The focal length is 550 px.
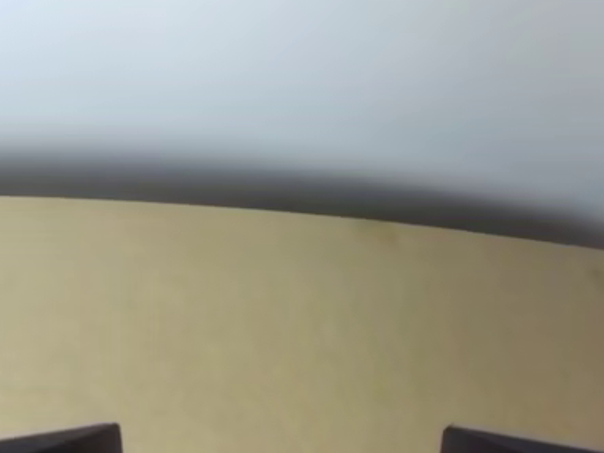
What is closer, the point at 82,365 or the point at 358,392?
the point at 82,365

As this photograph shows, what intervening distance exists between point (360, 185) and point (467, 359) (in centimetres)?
26.0

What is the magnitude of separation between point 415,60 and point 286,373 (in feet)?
1.004

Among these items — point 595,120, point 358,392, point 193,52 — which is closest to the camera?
point 358,392

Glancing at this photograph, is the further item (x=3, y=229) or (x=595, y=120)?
(x=595, y=120)

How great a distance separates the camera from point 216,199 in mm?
593

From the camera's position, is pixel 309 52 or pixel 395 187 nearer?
pixel 309 52

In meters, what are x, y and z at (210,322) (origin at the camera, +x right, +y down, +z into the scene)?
(-0.062, 0.065, 0.361)

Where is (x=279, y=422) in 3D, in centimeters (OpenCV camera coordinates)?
(-1.4, 12.6, 33.5)

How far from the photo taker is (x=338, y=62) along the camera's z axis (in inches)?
18.57

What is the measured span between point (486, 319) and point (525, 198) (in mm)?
305

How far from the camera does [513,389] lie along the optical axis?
0.428 meters

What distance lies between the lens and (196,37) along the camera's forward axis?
0.422 metres

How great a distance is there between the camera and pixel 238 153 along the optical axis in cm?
54.5

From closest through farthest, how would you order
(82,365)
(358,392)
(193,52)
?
(82,365)
(358,392)
(193,52)

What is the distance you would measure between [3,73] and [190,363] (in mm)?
291

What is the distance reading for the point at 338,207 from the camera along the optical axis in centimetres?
65.0

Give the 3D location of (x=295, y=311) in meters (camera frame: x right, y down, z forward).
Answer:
(-0.004, 0.062, 0.393)

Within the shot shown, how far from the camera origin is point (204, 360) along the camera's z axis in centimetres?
34.2

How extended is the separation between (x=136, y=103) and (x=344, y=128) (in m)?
0.205

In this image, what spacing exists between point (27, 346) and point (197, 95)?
267 mm

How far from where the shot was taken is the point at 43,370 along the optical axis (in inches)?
11.68

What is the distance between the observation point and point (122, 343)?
0.327m
